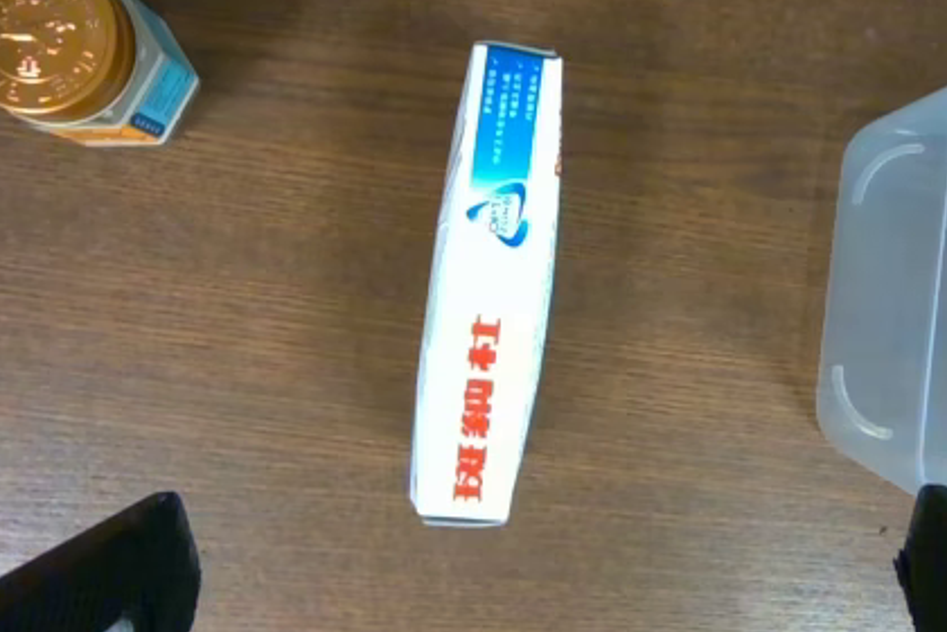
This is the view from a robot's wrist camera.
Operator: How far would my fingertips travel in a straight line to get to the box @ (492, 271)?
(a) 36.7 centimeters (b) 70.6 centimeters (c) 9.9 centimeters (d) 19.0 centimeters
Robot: (c) 9.9 centimeters
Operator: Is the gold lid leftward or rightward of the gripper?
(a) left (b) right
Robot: (a) left
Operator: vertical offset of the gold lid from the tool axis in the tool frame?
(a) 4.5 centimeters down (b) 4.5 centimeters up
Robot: (b) 4.5 centimeters up
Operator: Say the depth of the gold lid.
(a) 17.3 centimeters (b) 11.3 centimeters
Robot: (a) 17.3 centimeters
